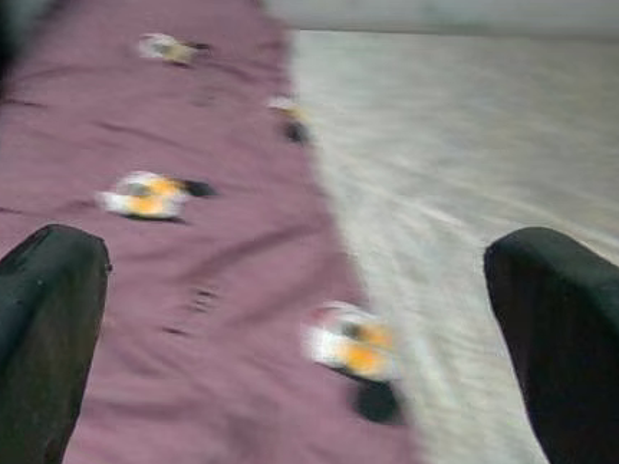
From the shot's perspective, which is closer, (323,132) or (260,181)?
(260,181)

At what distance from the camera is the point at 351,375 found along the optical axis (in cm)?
51.4

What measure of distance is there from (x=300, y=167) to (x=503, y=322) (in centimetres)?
69.0

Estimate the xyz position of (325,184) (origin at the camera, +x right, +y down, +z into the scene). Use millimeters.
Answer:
(20, -65, 801)

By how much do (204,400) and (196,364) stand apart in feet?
0.124

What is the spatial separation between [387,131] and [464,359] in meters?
0.467

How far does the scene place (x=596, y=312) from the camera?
3.03 inches

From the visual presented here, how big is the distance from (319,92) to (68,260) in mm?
998

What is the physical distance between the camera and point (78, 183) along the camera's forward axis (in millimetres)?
713

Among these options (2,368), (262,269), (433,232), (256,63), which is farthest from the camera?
(256,63)

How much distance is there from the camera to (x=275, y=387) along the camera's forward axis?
0.492 m

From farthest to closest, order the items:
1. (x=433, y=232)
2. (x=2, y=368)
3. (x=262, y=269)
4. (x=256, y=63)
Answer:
1. (x=256, y=63)
2. (x=433, y=232)
3. (x=262, y=269)
4. (x=2, y=368)

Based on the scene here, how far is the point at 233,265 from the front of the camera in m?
0.610

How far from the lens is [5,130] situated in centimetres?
80.6

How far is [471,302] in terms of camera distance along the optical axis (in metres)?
0.637

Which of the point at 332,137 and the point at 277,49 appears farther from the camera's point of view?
the point at 277,49

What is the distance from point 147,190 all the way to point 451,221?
383mm

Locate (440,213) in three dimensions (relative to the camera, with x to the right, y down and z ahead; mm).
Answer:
(165, -24, 767)

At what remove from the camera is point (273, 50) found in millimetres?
1088

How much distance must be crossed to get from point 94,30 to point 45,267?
1.077 m

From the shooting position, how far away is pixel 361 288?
62.2cm

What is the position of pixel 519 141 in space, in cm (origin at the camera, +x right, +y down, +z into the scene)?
(33.0, -14.4, 95.8)

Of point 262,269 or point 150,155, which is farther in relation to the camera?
point 150,155
